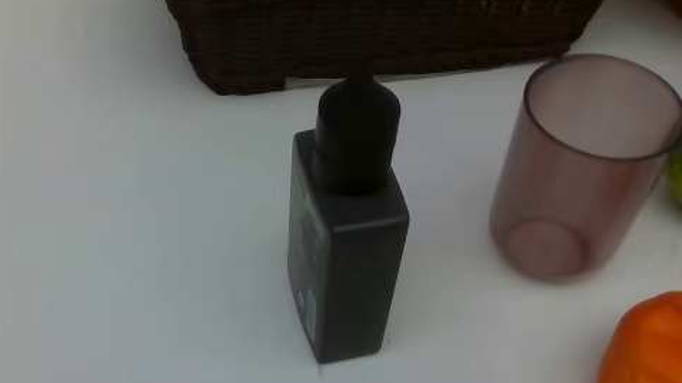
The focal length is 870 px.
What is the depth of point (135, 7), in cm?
62.1
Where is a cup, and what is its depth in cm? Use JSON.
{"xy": [582, 166], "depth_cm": 37.7}
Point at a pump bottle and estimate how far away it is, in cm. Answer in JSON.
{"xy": [348, 237], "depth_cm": 35.0}
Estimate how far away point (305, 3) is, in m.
0.492
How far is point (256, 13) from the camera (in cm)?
49.4
